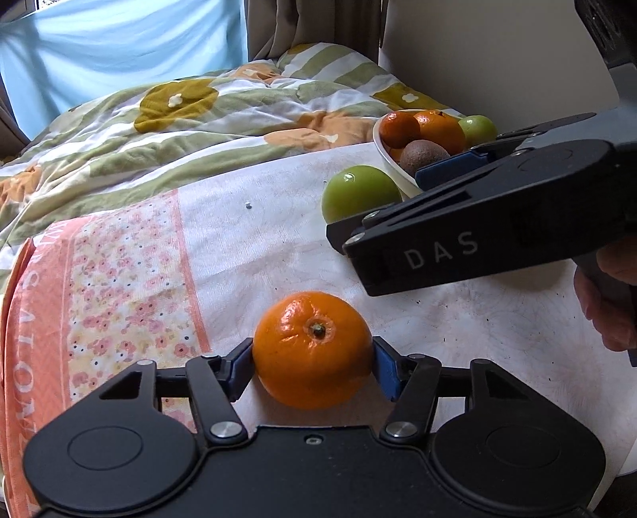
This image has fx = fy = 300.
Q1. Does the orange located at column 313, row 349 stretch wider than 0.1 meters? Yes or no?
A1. No

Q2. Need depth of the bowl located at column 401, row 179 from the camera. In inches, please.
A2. The bowl located at column 401, row 179 sits about 8.6 inches away.

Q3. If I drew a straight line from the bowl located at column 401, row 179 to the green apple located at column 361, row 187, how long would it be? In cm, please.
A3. That's roughly 5.6 centimeters.

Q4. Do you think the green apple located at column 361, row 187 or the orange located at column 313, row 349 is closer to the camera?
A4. That would be the orange.

